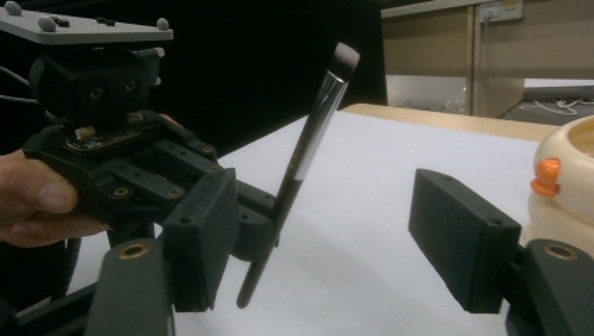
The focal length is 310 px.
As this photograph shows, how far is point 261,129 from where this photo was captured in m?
1.147

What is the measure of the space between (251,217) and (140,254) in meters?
0.066

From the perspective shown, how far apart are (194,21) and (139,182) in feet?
3.004

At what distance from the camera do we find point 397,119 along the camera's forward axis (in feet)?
1.803

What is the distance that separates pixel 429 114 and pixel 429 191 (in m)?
0.500

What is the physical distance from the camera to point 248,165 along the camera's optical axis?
486 mm

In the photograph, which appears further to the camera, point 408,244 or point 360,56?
point 360,56

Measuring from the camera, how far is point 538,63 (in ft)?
4.306

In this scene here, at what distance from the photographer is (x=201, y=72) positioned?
3.063 ft

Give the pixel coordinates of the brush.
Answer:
(308, 150)

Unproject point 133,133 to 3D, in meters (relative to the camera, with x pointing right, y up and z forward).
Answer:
(-0.089, 0.019, 0.166)

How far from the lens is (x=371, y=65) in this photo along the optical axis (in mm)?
1362

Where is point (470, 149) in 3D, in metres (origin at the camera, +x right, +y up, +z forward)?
(0.214, 0.023, 0.375)

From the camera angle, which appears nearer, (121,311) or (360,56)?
(121,311)

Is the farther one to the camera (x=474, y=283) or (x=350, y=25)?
(x=350, y=25)

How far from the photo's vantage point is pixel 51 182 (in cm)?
13.8

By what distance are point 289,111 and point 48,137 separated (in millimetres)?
1098

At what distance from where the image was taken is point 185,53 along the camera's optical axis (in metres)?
0.895
